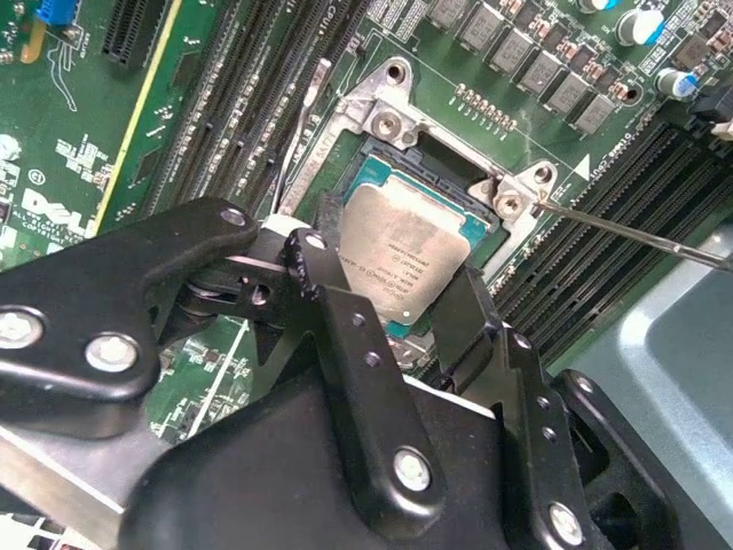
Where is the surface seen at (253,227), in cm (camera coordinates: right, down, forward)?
(-2.6, -1.0, 10.5)

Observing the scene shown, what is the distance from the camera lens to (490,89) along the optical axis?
134 millimetres

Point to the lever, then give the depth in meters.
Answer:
[641, 235], 0.106 meters

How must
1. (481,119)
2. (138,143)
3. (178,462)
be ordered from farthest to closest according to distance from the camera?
(481,119)
(138,143)
(178,462)

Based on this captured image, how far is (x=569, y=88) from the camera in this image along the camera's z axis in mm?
127

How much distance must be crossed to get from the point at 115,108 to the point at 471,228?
11.7 cm

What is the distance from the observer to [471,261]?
6.31 inches

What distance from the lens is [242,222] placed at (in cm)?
10.3

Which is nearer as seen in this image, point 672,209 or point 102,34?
point 102,34

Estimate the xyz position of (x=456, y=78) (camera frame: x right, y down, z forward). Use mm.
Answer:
(27, -57, 133)

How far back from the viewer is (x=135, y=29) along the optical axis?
120 mm

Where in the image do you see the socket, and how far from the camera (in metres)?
(389, 142), 0.139 metres

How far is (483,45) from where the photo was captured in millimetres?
123

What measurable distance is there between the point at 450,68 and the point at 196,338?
136mm

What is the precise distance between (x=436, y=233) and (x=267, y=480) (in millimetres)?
100

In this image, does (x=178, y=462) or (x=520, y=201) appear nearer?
(x=178, y=462)

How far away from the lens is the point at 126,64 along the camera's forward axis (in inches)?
4.84

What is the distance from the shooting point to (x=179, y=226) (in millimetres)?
90

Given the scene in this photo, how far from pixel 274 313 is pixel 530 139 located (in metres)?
0.095

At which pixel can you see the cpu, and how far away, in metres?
(407,245), 0.143 metres
